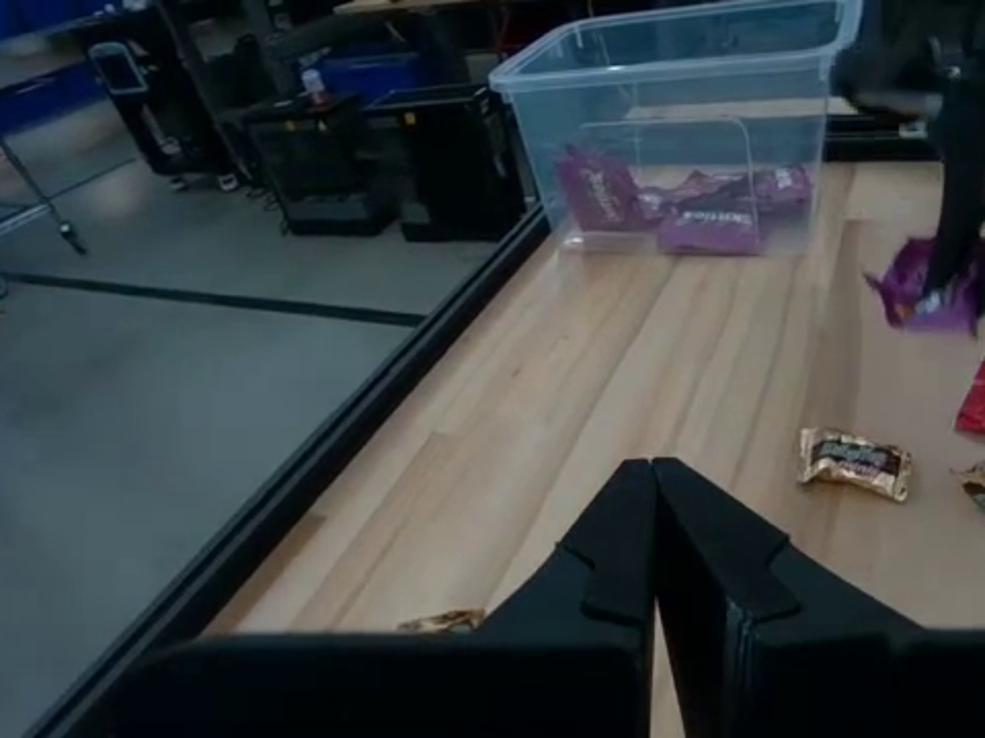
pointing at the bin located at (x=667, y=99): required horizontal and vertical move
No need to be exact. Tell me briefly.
Roughly 5 centimetres right and 8 centimetres up.
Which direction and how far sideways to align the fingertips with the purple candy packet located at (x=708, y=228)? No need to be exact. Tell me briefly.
9 centimetres right, approximately.
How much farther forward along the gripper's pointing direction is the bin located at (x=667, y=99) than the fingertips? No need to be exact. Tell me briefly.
Roughly 39 centimetres.
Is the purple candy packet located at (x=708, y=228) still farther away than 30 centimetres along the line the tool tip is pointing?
Yes.
